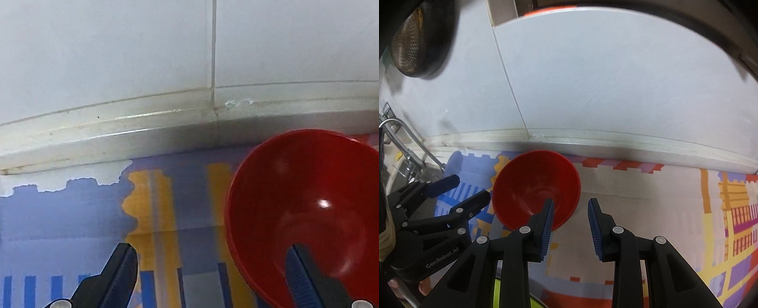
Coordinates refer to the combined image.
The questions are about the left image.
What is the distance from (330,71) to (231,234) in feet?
0.481

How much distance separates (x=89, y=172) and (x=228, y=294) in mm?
135

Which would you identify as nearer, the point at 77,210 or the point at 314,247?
the point at 314,247

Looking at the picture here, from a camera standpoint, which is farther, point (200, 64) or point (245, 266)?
point (200, 64)

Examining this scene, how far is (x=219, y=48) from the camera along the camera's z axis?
7.11 inches

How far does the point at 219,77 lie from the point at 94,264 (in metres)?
0.155

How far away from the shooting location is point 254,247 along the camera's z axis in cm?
16.9

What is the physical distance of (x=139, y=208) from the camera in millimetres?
213

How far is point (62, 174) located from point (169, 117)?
0.312ft

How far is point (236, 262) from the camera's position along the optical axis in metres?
0.132

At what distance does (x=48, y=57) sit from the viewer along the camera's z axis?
16.6 centimetres

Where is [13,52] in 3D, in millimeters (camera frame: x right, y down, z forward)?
(-109, -64, 157)

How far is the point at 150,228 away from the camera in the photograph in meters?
0.207

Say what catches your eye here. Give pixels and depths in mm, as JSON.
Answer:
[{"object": "red bowl", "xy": [328, 211], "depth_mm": 189}, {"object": "white tiled wall", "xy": [117, 9], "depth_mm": 150}]

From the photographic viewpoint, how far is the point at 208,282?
185 millimetres

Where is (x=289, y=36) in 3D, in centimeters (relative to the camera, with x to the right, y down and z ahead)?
(6.3, -7.6, 17.6)

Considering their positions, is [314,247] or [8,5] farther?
[314,247]

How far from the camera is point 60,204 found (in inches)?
8.40
